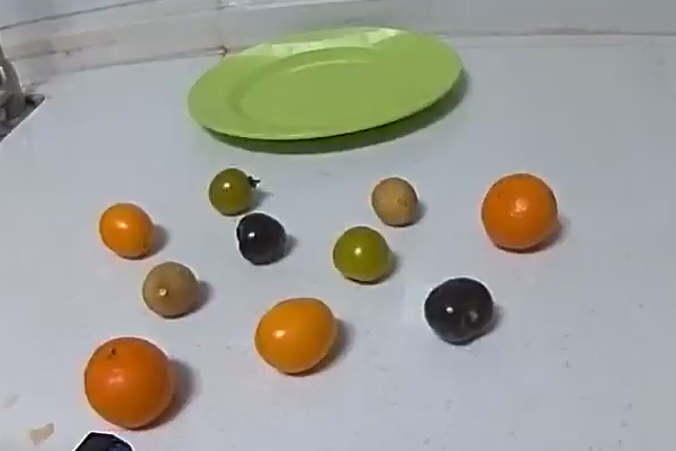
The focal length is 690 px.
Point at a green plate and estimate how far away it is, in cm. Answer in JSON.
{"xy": [318, 84], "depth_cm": 56.5}
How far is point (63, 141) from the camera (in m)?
0.536
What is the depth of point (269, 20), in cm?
65.6
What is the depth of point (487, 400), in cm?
28.8
